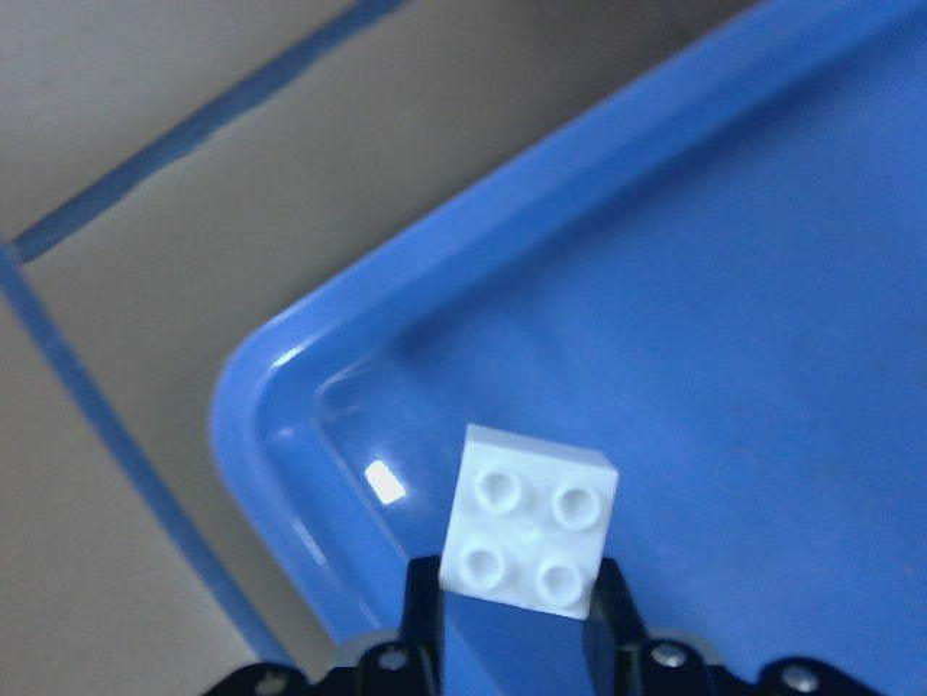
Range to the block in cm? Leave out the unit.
13.9
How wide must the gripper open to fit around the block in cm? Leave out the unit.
3.3
